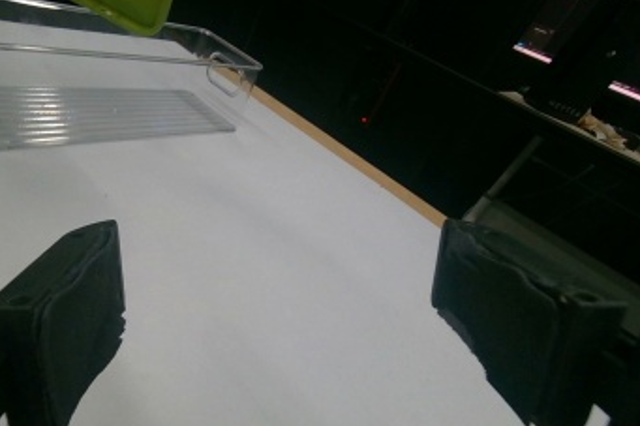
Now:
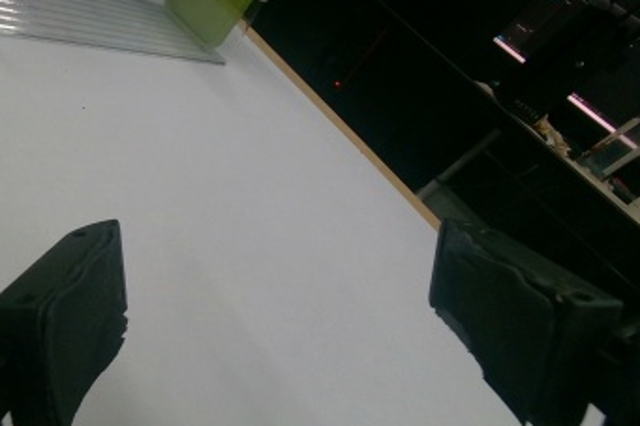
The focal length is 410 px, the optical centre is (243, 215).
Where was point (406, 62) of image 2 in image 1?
[428, 87]
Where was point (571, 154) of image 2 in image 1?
[629, 145]
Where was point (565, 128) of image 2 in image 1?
[617, 119]
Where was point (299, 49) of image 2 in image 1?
[318, 96]
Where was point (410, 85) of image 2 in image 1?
[437, 107]
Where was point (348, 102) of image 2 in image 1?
[377, 135]
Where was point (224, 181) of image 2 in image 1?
[246, 240]
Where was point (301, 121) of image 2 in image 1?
[319, 168]
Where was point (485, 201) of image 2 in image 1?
[546, 209]
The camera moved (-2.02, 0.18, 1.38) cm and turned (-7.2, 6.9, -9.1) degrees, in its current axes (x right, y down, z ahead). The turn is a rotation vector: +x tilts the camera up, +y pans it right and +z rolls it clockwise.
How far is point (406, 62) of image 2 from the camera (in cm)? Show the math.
In image 1: (428, 87)
Lens distortion: small
Without the rotation = (428, 87) rotated by (7.2, -6.9, 9.1) degrees = (399, 63)
Parallax in x = 399 - 406 = -7 px, too small to triangulate
Depth ~ 166.5 cm
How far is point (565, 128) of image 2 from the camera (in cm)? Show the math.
In image 1: (617, 119)
Lens distortion: small
Without the rotation = (617, 119) rotated by (7.2, -6.9, 9.1) degrees = (557, 129)
Parallax in x = 557 - 565 = -8 px, too small to triangulate
Depth ~ 129.0 cm
